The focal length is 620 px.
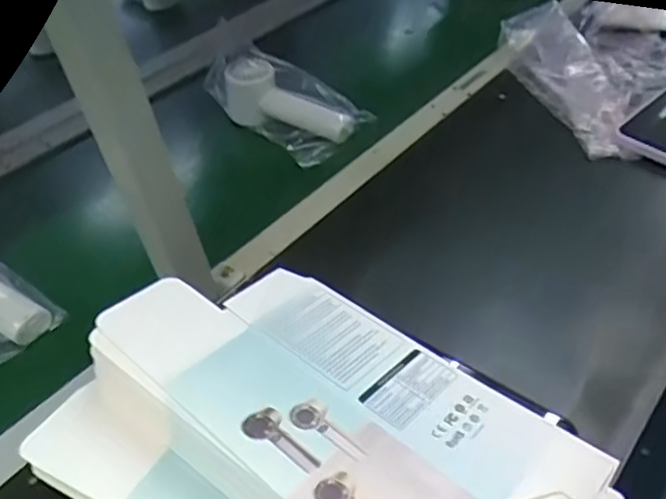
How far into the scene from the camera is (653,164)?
0.602m

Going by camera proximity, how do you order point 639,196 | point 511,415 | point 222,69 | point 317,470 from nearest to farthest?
point 317,470
point 511,415
point 639,196
point 222,69

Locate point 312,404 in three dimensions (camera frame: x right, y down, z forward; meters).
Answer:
(-0.010, 0.077, 0.309)

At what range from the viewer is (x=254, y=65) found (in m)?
0.713

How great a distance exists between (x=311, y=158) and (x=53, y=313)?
30.0cm

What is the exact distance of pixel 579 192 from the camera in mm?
676

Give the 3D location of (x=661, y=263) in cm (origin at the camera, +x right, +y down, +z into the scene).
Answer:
(38.5, 1.7, 72.2)

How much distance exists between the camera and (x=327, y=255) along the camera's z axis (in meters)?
0.832

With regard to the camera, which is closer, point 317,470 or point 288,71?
point 317,470

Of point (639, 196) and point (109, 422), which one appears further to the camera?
point (639, 196)

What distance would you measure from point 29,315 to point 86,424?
0.182m

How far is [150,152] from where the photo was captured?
0.406 m

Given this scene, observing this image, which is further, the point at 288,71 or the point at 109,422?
the point at 288,71

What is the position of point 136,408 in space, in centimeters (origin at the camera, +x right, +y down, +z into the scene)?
(-11.5, 9.3, 36.1)

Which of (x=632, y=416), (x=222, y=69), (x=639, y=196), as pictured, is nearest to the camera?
(x=632, y=416)

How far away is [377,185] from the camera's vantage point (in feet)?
2.363

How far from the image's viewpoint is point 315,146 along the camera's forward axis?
67.1cm

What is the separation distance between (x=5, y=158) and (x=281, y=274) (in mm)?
492

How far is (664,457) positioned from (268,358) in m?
1.083

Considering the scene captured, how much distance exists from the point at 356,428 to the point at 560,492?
95mm

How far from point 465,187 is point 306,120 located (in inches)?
9.10

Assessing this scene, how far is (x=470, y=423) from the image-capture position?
30.0 cm

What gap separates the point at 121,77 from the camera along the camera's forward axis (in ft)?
1.214
